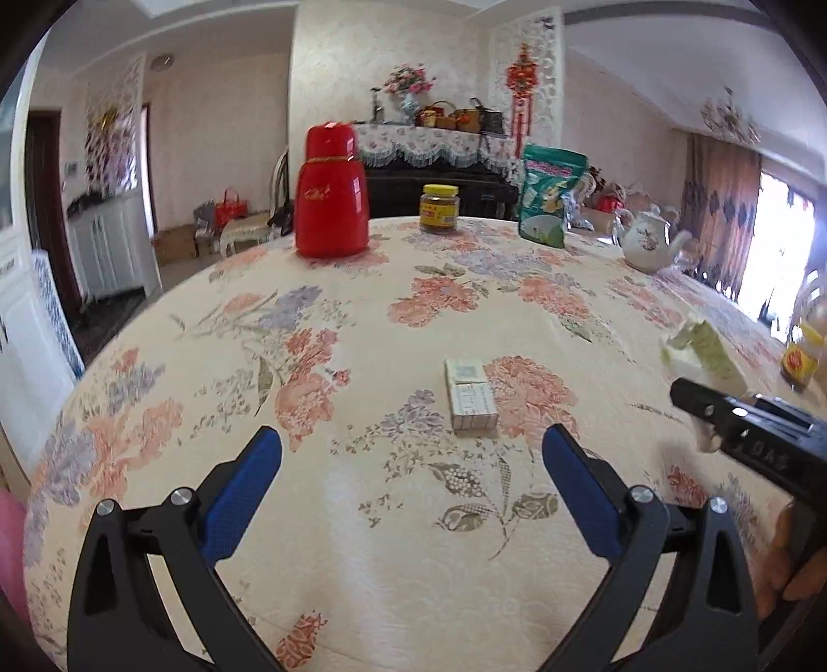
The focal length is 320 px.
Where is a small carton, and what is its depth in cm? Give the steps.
Pixel: (469, 388)
Edges: (448, 396), (492, 390)
Apparent size = sqrt((492 - 448)**2 + (396 - 390)**2) = 44 px
Actual size ~ 3.3 cm
Distance = focal length * actual size / apparent size = 320 * 3.3 / 44 = 24.0 cm
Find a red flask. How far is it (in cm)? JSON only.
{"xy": [331, 215], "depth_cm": 48.7}
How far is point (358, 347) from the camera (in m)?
0.299
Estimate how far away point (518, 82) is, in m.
1.911
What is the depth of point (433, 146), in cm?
213.3
